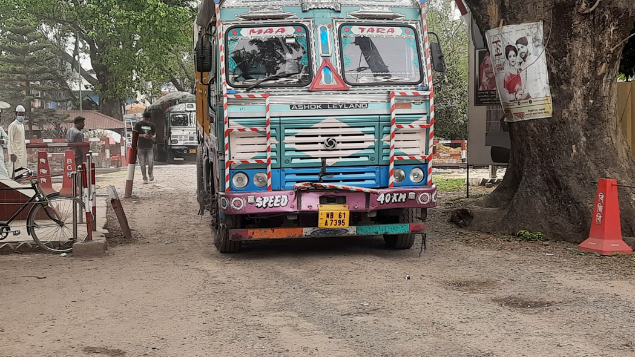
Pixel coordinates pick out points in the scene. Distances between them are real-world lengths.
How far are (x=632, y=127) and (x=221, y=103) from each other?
25.6 ft

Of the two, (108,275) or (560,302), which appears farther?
(108,275)

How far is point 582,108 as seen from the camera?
1238 centimetres

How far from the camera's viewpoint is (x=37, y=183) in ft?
40.1

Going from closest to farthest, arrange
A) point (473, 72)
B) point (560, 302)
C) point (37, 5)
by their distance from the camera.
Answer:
1. point (560, 302)
2. point (473, 72)
3. point (37, 5)

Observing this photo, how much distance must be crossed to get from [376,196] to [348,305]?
2584 millimetres

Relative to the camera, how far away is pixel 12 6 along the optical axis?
33690 millimetres

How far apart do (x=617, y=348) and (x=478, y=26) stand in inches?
310

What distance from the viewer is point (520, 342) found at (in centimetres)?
659

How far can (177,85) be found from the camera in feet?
171

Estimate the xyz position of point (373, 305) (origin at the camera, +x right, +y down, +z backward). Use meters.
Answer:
(0.51, 1.14, -8.13)

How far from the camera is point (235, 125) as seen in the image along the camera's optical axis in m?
10.3

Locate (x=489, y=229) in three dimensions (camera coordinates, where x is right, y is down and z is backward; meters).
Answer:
(2.49, 0.74, -13.11)

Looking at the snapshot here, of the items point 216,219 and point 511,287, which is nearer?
point 511,287

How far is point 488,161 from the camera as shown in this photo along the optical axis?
18.2 meters

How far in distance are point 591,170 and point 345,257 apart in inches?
142

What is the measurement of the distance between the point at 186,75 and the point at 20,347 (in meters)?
50.2

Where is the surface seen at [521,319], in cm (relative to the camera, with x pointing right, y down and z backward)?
(167, 115, -739)

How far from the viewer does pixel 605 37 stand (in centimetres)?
1228

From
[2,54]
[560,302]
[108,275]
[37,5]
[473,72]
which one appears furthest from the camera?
[2,54]

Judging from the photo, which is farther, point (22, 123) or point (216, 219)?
point (22, 123)

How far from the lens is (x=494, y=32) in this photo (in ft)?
42.4

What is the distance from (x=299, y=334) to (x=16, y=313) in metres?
2.79
